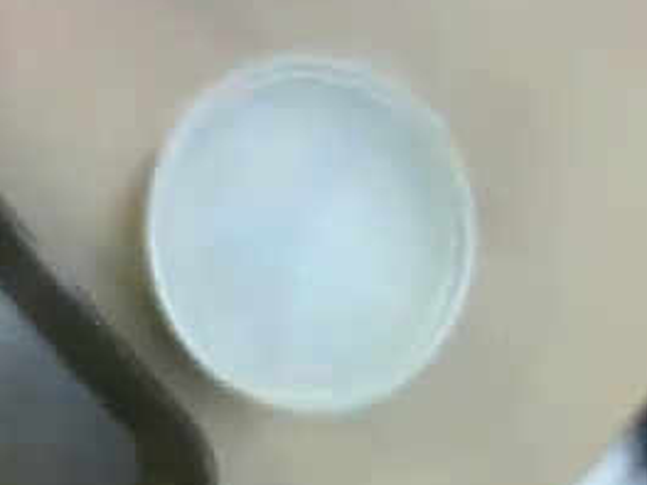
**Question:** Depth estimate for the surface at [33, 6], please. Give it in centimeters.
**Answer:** It's roughly 29.9 cm from the lens.

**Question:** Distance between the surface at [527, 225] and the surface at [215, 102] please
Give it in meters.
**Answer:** Straight line: 0.144 m.

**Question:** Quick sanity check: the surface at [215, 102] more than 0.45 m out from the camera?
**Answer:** No.

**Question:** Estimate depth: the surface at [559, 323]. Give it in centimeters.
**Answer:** Its depth is about 36.6 cm.

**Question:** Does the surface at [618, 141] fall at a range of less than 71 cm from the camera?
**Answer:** Yes.

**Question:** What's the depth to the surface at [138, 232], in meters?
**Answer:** Roughly 0.307 m.

